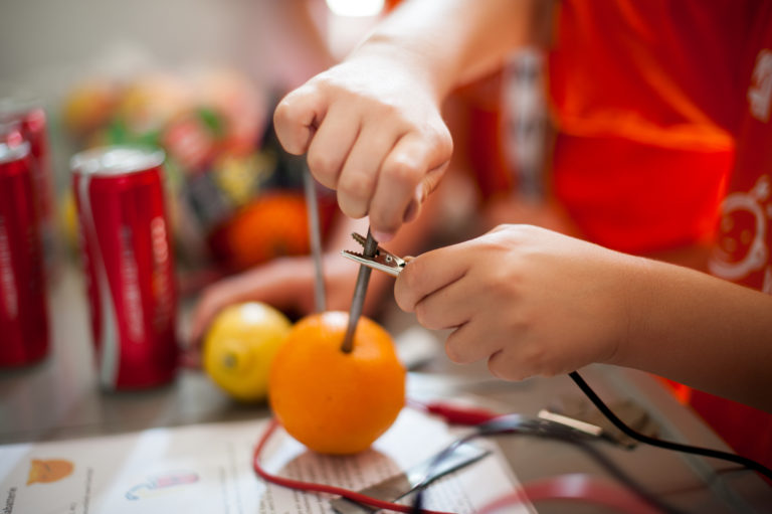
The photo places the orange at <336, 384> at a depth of 50 cm.
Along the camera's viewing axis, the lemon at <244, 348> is 57 cm out.
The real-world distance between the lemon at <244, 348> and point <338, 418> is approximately 10 cm.
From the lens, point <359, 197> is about 44 cm away.
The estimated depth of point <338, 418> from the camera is 50 cm.
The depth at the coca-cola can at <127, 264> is 57 cm.
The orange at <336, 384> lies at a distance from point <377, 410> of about 3 cm.
